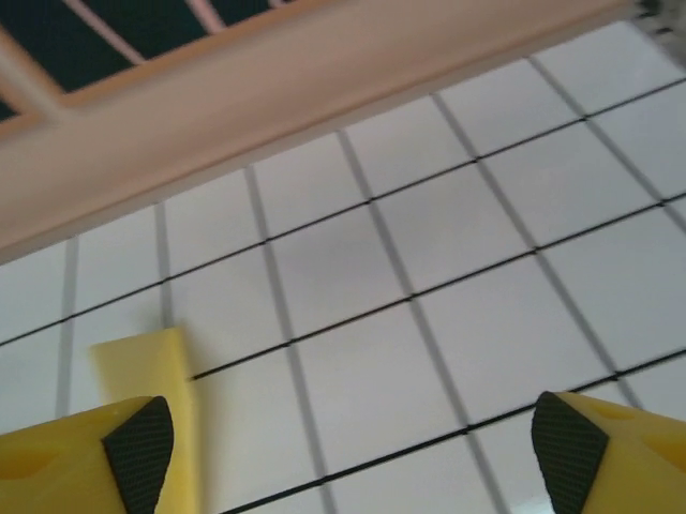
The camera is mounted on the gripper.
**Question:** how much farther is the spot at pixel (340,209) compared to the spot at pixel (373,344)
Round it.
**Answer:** Approx. 7 cm

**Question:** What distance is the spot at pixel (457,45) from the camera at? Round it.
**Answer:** Approx. 42 cm

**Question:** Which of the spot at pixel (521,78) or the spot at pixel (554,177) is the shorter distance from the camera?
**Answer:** The spot at pixel (554,177)

